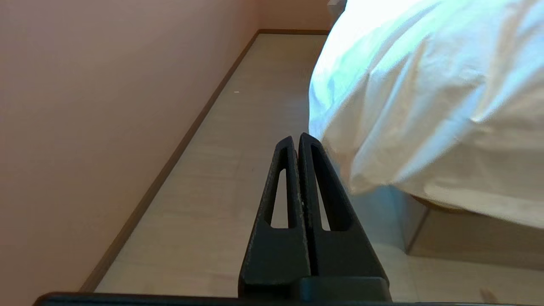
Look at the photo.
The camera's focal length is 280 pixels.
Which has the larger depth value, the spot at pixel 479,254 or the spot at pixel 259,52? The spot at pixel 259,52.
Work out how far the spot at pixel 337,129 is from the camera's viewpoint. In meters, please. 0.459 m.
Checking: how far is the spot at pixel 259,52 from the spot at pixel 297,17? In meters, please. 0.597 m.
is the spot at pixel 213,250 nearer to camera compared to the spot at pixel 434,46 No.
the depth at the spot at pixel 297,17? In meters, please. 2.393 m.
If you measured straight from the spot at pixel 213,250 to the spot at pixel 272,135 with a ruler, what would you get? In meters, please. 0.640 m.
